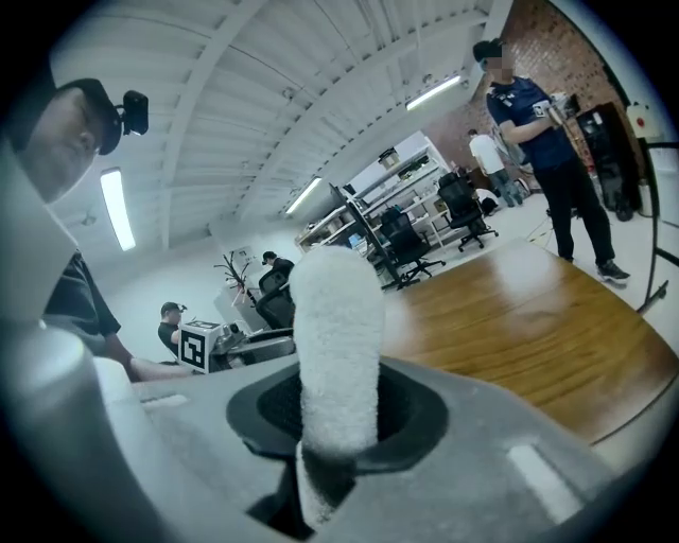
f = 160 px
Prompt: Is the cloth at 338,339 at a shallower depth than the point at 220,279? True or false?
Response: True.

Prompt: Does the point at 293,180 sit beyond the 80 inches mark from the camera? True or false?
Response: True.

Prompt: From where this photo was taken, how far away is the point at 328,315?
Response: 0.07 meters.

